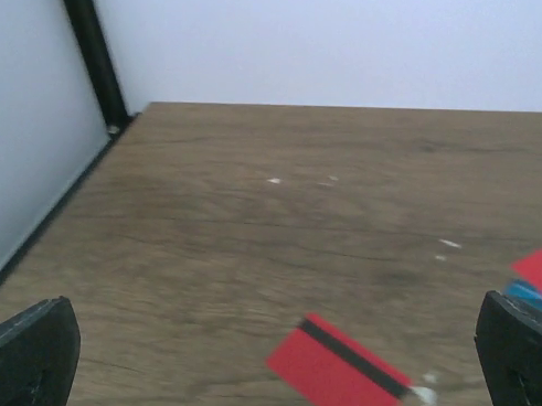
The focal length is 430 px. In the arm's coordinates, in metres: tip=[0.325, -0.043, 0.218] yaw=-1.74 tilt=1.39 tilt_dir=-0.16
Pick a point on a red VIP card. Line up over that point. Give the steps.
Red VIP card: at (357, 388)
Where the gripper would land: below the picture
Offset right in the picture ≈ 0.041 m
Offset up in the picture ≈ 0.089 m
Picture right, in the arm's axes = (cos(yaw), sin(yaw)) = (cos(-1.74), sin(-1.74)) = (-0.168, -0.986)
Picture up, in the arm's axes = (-sin(yaw), cos(yaw)) = (0.986, -0.168)
Move = offset right * picture right + offset up * picture up = 0.041 * (-0.168, -0.986) + 0.089 * (0.986, -0.168) = (0.081, -0.055) m
Target = tip + move = (0.325, -0.043) + (0.081, -0.055) = (0.406, -0.098) m
Length of the move = sqrt(0.081^2 + (-0.055)^2) = 0.098 m
Lined up already (within 0.02 m)? 0.098 >= 0.02, so no
